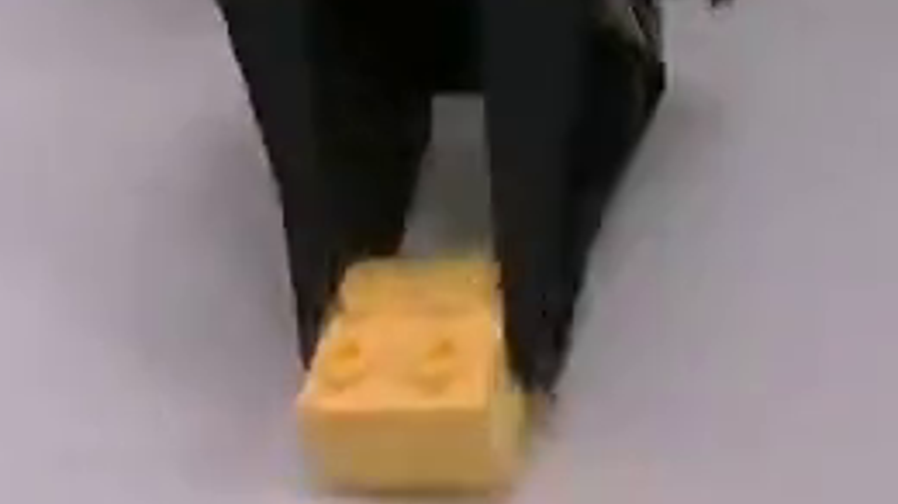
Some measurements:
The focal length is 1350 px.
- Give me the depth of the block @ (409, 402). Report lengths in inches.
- Estimated at 8.7 in.
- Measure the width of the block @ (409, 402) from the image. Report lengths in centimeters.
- Around 3.3 cm, I'd say.
